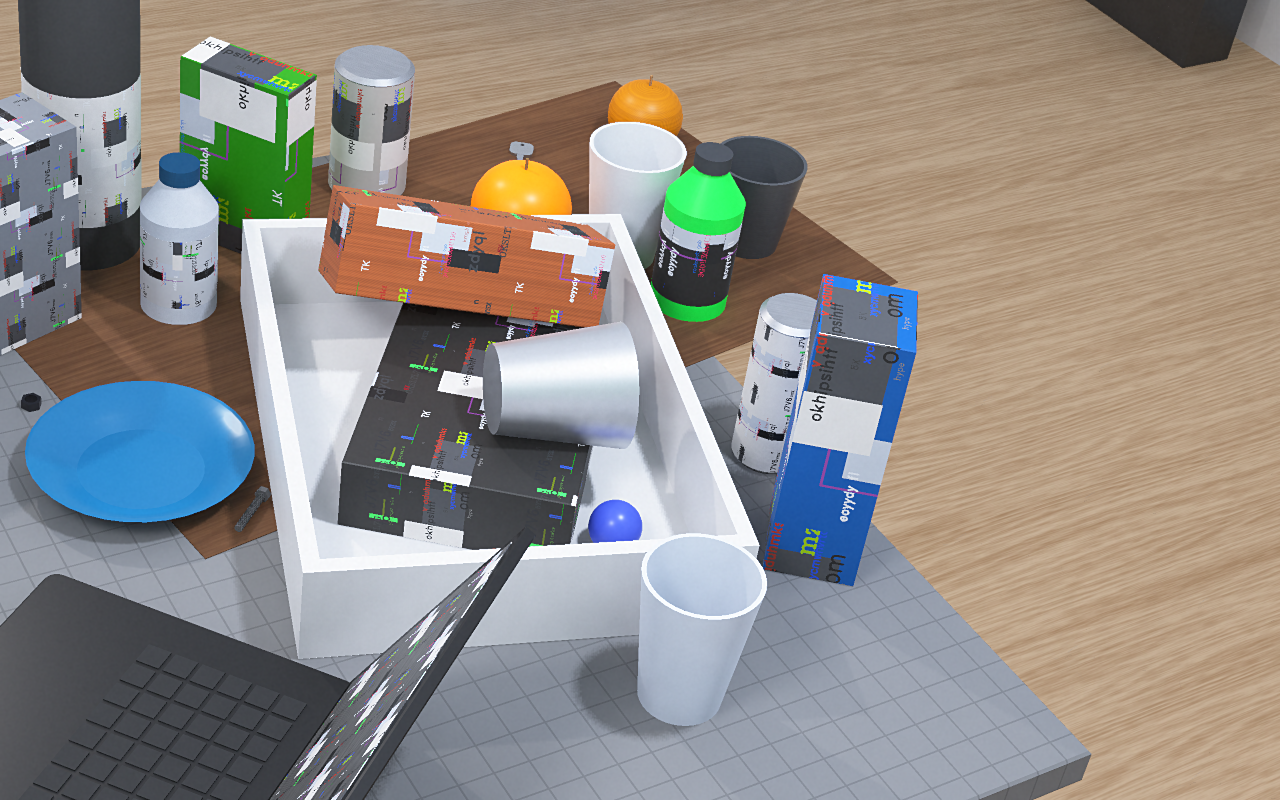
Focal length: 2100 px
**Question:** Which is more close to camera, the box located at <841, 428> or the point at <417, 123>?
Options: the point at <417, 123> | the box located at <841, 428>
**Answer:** the box located at <841, 428>

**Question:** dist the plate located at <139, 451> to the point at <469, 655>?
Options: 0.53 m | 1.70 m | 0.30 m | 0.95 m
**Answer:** 0.30 m

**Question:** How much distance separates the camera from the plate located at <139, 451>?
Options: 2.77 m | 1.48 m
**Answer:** 1.48 m

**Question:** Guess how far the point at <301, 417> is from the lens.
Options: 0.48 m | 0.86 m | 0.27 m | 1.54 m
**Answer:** 1.54 m

